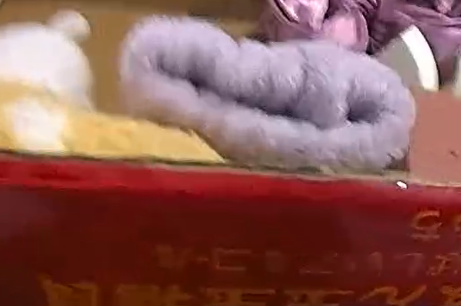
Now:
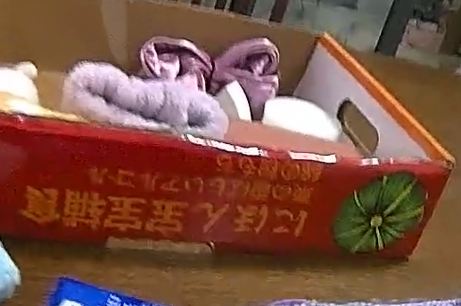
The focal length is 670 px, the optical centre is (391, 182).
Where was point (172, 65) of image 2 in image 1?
[316, 0]
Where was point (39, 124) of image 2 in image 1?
[51, 173]
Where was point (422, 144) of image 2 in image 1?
out of view
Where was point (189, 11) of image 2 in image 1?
out of view
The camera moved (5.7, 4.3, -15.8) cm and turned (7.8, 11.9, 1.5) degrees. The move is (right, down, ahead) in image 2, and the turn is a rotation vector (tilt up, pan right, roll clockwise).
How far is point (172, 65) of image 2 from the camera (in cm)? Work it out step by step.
Match in image 1: (316, 0)
Lens distortion: too large to triangulate
Depth by eye ≈ 46.3 cm
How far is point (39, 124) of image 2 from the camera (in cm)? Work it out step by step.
Match in image 1: (51, 173)
Lens distortion: too large to triangulate
Depth by eye ≈ 27.1 cm
